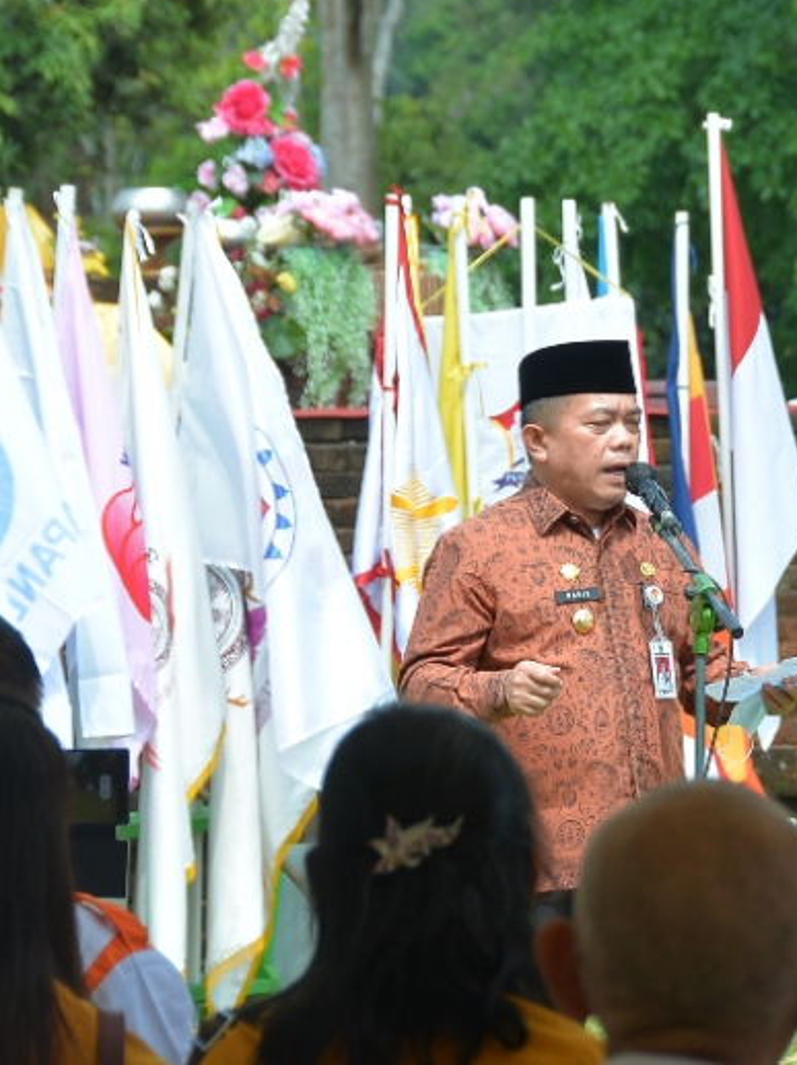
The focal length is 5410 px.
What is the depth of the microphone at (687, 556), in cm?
1065.6
